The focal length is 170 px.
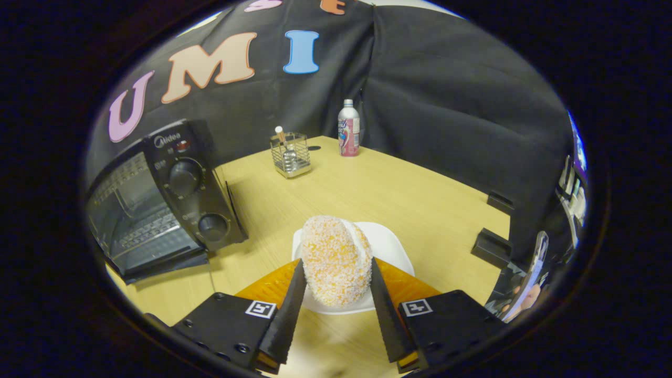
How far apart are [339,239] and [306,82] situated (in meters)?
0.754

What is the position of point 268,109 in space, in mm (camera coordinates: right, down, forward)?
(-281, -389, 556)

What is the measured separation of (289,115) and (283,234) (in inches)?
23.82

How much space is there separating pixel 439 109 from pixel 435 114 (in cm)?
3.2

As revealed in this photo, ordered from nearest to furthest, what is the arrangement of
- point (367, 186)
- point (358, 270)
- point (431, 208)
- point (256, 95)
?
point (358, 270), point (431, 208), point (367, 186), point (256, 95)

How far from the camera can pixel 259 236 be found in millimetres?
241

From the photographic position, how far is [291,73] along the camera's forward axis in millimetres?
506

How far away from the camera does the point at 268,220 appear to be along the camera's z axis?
0.274 m

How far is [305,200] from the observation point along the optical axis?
331 mm

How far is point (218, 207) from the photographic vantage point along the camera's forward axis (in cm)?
16.5

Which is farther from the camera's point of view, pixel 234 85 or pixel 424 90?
pixel 424 90

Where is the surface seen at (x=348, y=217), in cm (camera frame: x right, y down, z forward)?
(1.6, 4.2, 28.9)

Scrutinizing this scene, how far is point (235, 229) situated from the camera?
0.195 meters

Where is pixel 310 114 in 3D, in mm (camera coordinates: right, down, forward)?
(-132, -418, 684)

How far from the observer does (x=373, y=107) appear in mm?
819

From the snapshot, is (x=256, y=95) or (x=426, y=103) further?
(x=426, y=103)

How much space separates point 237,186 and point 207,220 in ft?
0.869

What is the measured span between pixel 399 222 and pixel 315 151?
42.7 centimetres

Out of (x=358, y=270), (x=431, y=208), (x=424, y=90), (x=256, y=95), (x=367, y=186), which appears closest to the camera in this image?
(x=358, y=270)

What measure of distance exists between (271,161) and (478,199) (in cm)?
61.4

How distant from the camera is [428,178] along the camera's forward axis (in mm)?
418

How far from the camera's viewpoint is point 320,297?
4.38 inches
